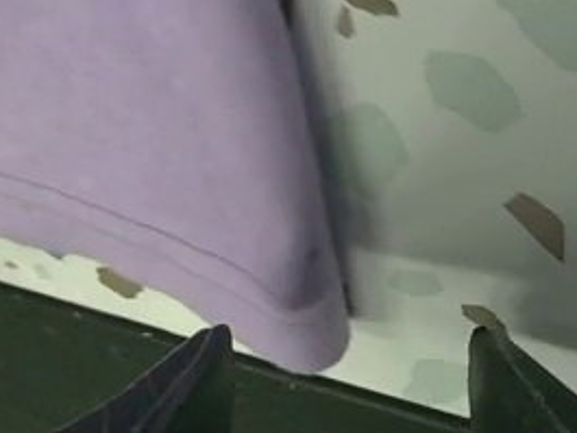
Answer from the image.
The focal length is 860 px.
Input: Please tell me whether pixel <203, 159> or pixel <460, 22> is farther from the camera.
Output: Pixel <203, 159>.
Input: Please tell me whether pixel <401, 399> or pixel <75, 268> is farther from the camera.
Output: Pixel <75, 268>.
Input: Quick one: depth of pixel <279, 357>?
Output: 17.1 cm.
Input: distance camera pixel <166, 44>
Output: 14.9 cm.
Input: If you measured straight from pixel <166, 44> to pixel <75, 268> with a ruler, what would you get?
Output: 9.9 cm.
